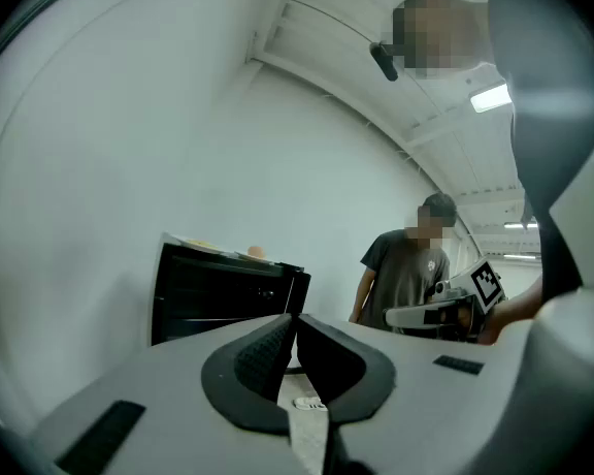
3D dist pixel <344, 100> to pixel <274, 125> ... 0.91 m.
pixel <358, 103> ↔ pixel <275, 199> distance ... 1.43 m.
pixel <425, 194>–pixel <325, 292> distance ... 2.23 m.
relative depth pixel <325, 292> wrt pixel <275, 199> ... 0.18 m.
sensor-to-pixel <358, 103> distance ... 1.31 m.
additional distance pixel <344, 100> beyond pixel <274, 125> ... 0.21 m.
